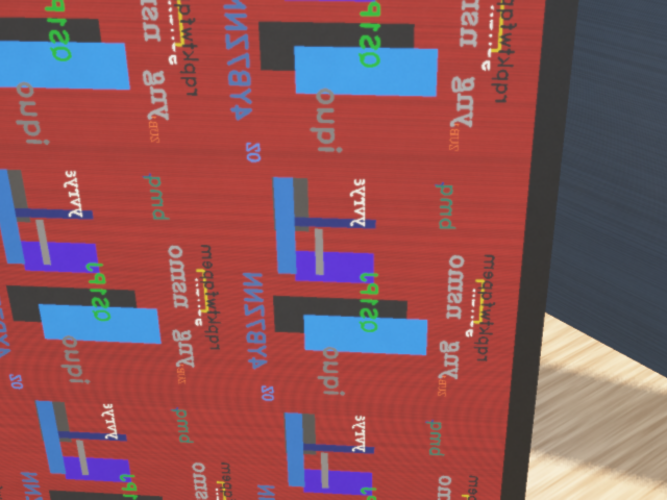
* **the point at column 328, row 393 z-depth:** 325 mm.
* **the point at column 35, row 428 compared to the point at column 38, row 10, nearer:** The point at column 38, row 10.
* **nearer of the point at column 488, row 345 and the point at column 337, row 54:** The point at column 337, row 54.
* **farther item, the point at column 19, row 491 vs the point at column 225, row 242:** The point at column 19, row 491.
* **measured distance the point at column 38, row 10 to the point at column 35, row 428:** 155 mm.
